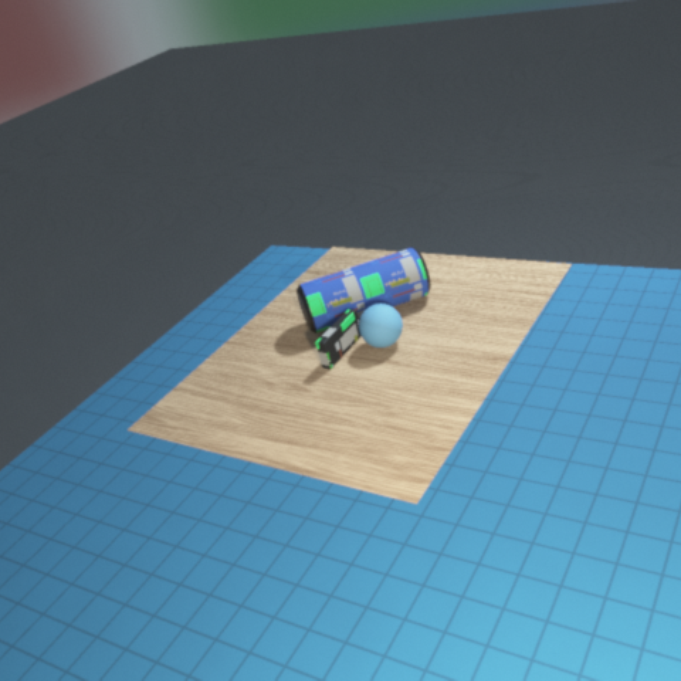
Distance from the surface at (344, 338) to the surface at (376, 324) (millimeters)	43
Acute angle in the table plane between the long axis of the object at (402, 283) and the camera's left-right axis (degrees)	16
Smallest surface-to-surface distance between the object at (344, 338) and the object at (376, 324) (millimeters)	10
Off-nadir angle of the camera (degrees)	59
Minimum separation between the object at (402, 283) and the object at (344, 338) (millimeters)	9
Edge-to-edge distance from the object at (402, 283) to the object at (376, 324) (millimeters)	24
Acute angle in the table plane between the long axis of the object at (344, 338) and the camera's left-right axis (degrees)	58
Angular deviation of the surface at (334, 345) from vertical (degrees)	1
